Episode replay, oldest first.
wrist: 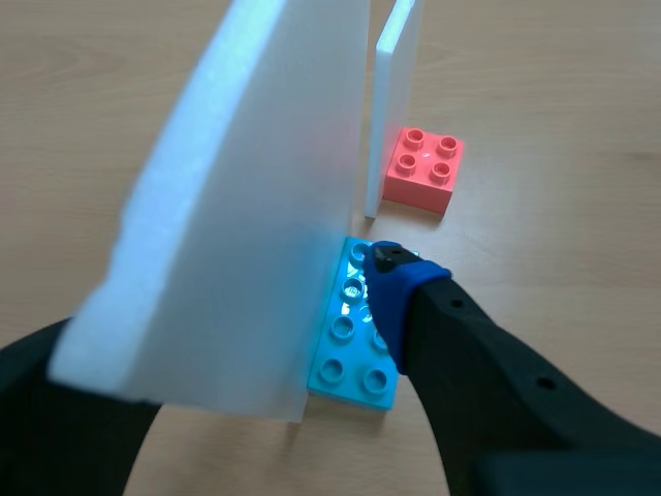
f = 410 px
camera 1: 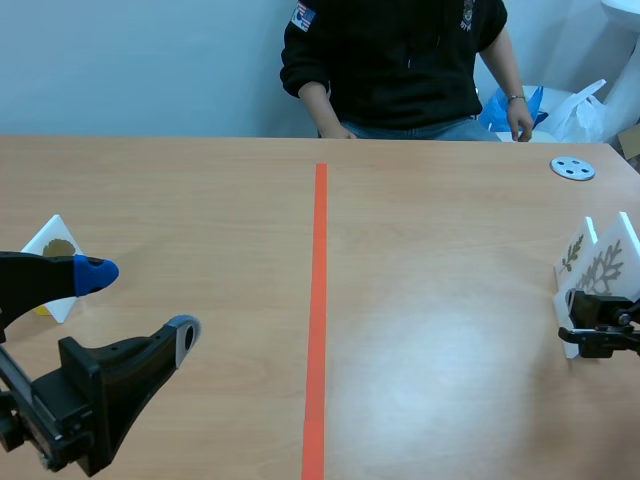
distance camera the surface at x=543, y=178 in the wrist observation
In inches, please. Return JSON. {"result_in": 8.5}
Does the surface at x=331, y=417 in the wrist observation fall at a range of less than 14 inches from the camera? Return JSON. {"result": true}
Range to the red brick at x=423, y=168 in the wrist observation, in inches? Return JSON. {"result_in": 7.7}
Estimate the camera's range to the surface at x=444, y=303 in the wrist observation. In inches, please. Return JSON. {"result_in": 3.5}
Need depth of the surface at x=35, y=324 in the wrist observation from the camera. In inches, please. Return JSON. {"result_in": 7.2}
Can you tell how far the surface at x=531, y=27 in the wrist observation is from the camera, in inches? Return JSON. {"result_in": 10.8}
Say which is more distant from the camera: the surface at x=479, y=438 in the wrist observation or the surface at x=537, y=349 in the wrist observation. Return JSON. {"result": "surface at x=537, y=349 in the wrist observation"}
